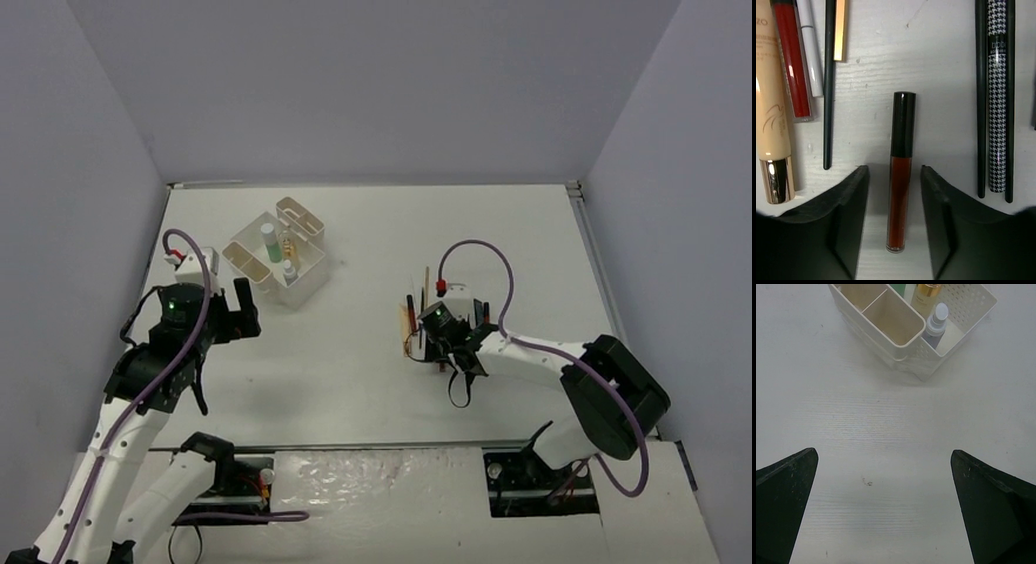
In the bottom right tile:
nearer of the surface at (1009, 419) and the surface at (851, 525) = the surface at (851, 525)
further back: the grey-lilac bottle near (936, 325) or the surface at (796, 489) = the grey-lilac bottle near (936, 325)
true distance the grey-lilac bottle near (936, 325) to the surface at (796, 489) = 265 mm
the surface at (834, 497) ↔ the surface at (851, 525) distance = 49 mm
